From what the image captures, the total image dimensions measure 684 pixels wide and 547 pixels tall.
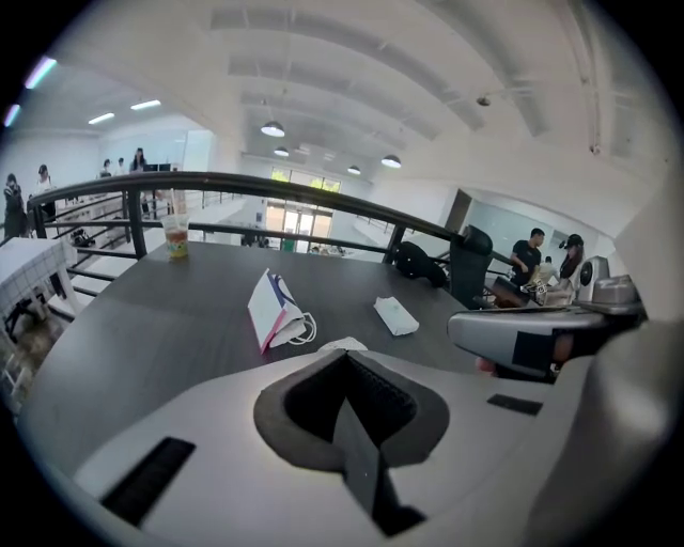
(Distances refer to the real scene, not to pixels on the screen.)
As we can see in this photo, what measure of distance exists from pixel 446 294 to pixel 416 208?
16.537ft

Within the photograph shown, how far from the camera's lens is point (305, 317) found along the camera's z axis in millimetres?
320

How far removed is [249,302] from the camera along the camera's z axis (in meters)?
0.30

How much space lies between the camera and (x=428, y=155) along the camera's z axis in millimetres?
4116

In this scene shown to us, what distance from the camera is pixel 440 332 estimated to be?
39.9cm

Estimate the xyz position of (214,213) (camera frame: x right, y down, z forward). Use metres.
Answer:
(-3.898, -1.760, 3.914)

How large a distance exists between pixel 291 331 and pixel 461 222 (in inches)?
243.28

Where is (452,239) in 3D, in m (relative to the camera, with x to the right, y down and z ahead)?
(0.738, -0.221, 0.984)

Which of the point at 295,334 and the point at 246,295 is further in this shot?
the point at 246,295

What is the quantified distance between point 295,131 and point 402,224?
638.1 centimetres

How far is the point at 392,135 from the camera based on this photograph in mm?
4257

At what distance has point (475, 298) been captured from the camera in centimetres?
70.4

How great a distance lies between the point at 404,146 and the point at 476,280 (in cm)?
588.5

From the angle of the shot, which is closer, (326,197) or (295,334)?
(295,334)

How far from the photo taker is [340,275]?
22.06 inches

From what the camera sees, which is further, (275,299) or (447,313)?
(447,313)

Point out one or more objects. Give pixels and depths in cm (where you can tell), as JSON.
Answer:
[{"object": "dark railing", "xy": [267, 188], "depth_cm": 57.2}, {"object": "drink cup", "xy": [176, 235]}, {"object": "black bag", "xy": [422, 263], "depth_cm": 64.7}]

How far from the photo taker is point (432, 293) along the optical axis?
0.63 metres
